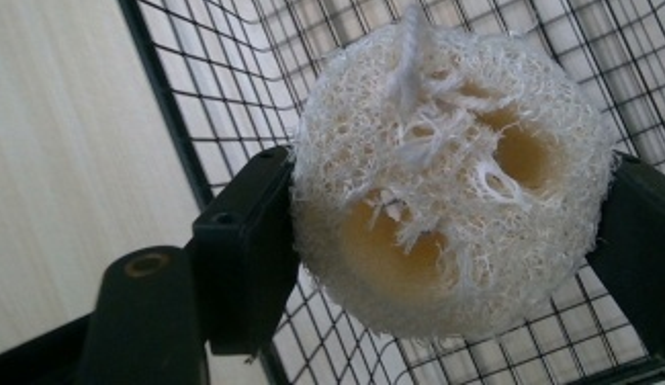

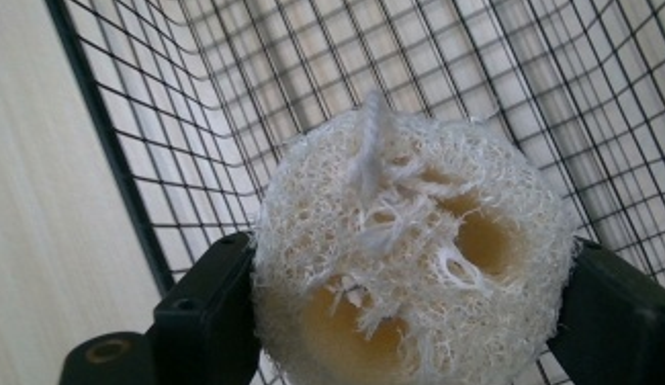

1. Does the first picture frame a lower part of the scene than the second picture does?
yes
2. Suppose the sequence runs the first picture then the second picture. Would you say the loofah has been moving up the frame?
no
